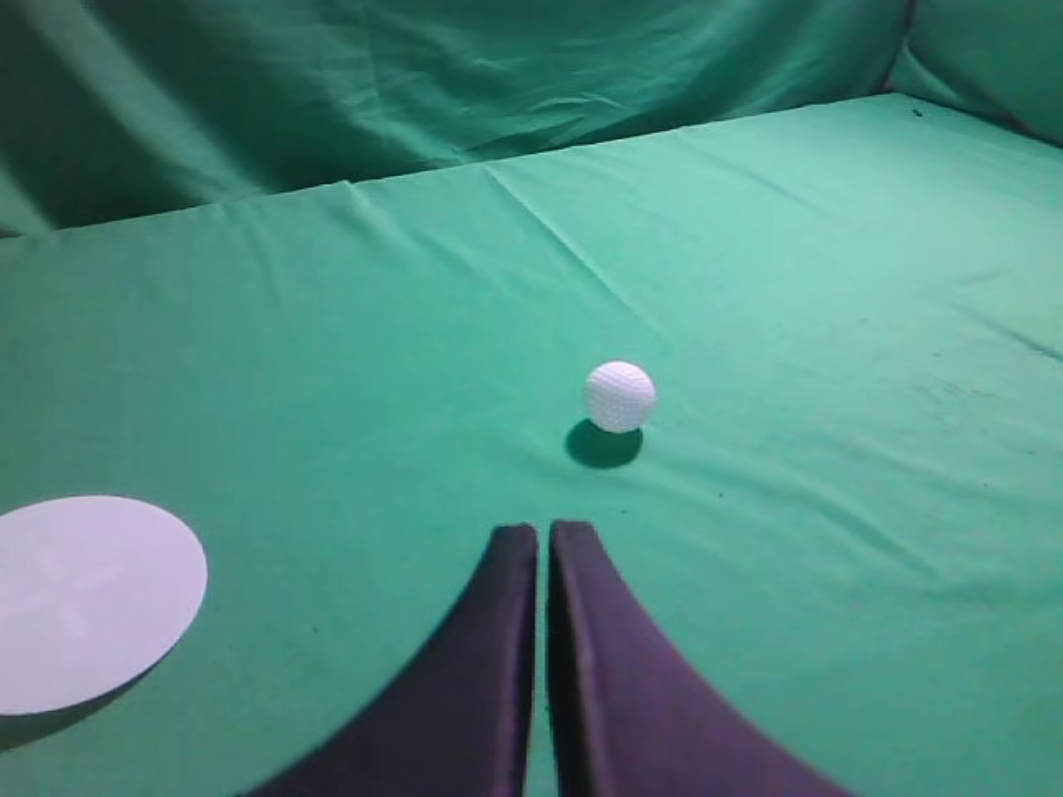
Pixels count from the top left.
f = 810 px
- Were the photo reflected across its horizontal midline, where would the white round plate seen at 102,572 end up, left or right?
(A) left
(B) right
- (A) left
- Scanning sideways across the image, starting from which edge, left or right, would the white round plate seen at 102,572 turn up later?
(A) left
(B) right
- (B) right
